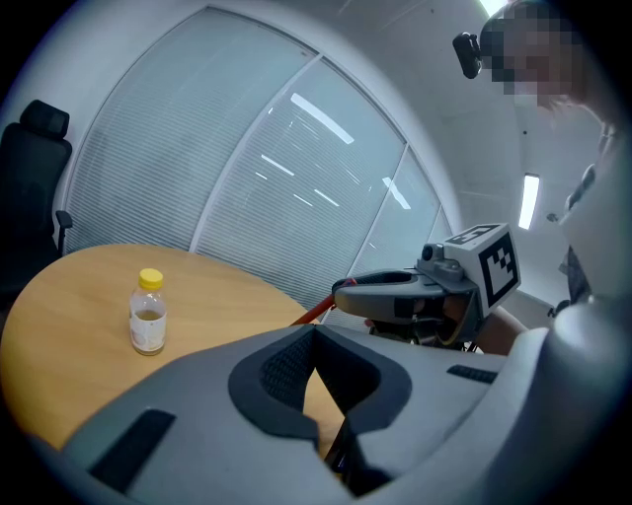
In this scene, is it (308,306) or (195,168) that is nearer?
(195,168)

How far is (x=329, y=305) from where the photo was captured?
160 millimetres

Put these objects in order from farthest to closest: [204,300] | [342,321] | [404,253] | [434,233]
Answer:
[434,233], [404,253], [342,321], [204,300]

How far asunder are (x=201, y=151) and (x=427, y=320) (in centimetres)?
105.2

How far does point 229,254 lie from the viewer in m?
0.817

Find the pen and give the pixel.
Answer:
(311, 315)

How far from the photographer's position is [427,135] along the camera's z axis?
125.3 centimetres

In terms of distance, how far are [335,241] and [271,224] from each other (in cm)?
48.5

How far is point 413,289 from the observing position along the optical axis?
0.123 m

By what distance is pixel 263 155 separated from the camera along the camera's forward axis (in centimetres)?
73.7

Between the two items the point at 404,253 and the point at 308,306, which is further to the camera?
the point at 404,253

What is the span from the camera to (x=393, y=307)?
12.1cm

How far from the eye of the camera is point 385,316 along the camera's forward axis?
0.125 meters

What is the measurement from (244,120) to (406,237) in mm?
1733

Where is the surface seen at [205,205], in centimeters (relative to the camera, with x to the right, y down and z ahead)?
(-59.3, -25.6, 68.0)

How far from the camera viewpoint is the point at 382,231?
1291mm

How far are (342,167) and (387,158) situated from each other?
0.516 m

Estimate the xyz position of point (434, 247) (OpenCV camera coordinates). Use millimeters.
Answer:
(136, -7, 144)
